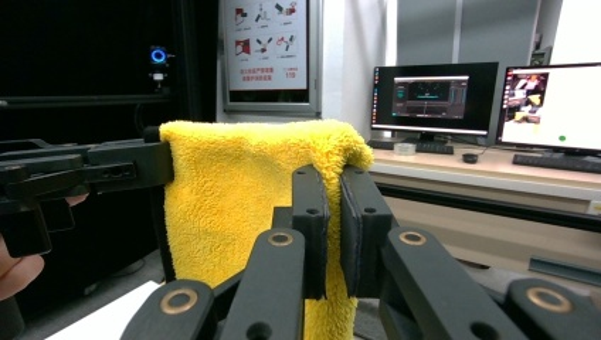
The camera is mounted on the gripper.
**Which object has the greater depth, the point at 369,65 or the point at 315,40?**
The point at 369,65

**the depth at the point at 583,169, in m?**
About 1.16 m

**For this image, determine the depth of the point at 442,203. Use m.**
About 1.00 m

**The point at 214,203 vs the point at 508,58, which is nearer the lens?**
The point at 214,203

